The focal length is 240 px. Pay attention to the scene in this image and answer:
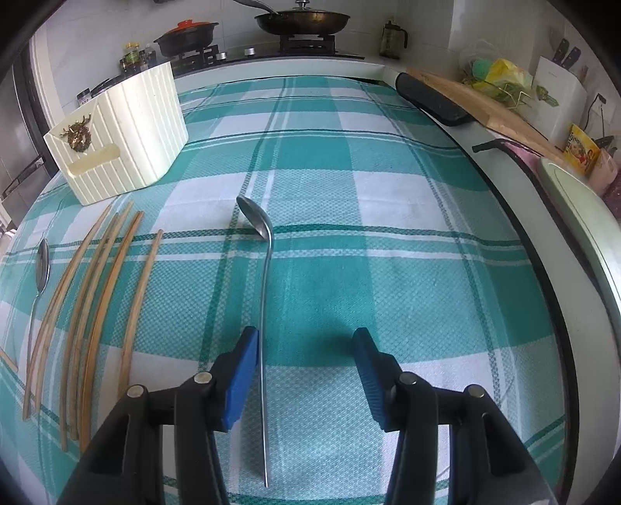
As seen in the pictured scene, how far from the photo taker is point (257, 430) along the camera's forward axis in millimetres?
99

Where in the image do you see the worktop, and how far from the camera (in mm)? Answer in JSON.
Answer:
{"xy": [388, 232], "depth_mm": 169}

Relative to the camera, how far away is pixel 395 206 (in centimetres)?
18.6

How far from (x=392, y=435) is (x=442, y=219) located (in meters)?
0.17

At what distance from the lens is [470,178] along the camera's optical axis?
0.22 metres

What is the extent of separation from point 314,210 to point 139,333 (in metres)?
0.16

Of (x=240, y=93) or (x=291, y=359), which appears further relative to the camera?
(x=240, y=93)

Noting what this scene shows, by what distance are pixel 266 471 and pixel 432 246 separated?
182 millimetres

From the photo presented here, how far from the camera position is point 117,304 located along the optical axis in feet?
0.45

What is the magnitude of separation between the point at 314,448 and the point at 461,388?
8.9 centimetres

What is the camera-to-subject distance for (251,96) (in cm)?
37.3

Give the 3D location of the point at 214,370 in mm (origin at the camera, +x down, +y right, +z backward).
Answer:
(39, -35, -81)

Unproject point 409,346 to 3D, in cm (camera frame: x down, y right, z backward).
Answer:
(4.4, 5.9, -12.2)

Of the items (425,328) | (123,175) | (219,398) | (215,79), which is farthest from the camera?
(215,79)

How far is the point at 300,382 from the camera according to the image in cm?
11.4

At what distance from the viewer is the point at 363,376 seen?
0.10m

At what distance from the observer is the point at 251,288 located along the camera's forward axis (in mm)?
145

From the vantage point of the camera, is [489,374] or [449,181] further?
[449,181]

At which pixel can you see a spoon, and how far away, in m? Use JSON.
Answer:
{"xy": [261, 310], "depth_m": 0.136}
